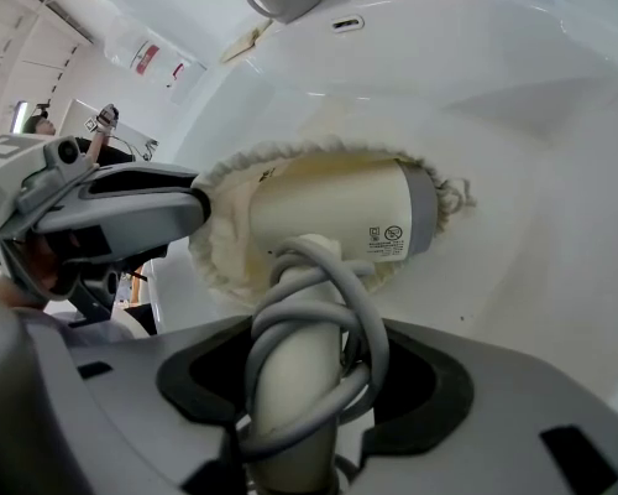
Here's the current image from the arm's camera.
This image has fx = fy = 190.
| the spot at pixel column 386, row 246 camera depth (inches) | 4.1 |
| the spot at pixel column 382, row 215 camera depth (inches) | 3.8 |
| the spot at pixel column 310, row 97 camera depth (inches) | 11.7 |
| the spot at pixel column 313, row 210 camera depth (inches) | 4.0 |
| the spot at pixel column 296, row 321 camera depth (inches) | 2.8 |
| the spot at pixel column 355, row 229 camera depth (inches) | 4.0 |
